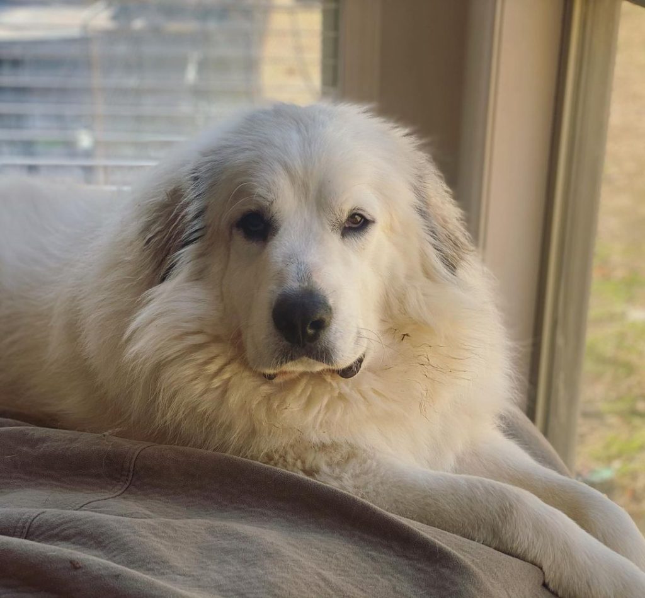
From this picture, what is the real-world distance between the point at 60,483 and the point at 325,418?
21.8 inches

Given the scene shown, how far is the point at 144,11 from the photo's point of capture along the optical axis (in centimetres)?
317

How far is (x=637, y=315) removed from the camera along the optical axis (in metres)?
2.13

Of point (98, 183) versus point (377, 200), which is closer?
point (377, 200)

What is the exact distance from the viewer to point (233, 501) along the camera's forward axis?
1.35m

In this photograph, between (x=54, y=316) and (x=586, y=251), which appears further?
(x=586, y=251)

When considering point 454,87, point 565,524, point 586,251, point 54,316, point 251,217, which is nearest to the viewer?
point 565,524

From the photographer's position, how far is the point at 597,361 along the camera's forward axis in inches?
92.7

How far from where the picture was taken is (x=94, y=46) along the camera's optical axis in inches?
127

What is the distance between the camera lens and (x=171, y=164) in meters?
1.83

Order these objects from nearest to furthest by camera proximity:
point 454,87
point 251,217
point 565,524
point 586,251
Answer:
point 565,524
point 251,217
point 586,251
point 454,87

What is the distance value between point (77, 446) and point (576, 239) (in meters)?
1.77

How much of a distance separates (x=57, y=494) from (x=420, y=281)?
917 mm

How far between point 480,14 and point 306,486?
2117mm

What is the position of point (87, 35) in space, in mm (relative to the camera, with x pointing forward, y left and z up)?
(3219, 1065, 1192)

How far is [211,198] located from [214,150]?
135mm

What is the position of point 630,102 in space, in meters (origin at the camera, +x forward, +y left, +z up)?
(2.07, -0.89, 0.57)

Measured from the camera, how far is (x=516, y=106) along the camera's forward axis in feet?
8.32

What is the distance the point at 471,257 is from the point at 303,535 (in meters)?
0.93

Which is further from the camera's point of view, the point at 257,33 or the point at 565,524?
the point at 257,33

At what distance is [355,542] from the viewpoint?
4.04 feet

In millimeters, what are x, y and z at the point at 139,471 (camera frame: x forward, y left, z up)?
(1430, 368, -346)

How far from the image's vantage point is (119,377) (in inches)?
66.5
